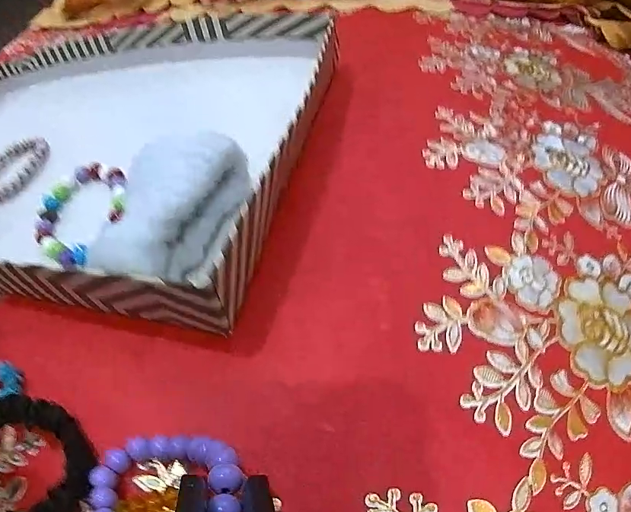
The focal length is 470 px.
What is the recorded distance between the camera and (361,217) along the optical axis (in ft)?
0.725

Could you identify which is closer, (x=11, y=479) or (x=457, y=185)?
(x=11, y=479)

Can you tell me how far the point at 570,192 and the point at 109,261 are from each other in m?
0.229

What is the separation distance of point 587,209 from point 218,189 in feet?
0.611

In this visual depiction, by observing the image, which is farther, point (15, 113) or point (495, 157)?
point (15, 113)

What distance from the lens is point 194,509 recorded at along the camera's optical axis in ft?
0.283

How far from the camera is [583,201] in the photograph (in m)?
0.223

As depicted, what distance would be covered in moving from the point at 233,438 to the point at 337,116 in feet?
0.641

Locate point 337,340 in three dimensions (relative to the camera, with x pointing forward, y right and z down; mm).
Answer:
(181, 9, 33)

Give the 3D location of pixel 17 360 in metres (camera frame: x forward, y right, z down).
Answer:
(0.186, -0.140, 0.044)

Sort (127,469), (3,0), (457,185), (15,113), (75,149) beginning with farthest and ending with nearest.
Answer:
(3,0) → (15,113) → (75,149) → (457,185) → (127,469)

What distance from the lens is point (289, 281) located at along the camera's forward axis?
0.201 metres

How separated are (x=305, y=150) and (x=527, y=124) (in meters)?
0.140

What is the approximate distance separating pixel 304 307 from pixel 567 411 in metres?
0.115

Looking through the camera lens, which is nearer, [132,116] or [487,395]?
[487,395]

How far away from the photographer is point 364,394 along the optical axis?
0.546 feet

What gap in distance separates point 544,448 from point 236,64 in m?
0.301

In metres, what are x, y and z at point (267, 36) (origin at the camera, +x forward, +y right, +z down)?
(0.307, -0.025, -0.158)

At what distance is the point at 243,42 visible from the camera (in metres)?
0.315

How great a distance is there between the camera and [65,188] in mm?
246

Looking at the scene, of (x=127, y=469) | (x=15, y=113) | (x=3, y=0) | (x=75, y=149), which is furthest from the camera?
(x=3, y=0)

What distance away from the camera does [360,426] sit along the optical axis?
159 millimetres

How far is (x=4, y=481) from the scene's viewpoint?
0.484 feet
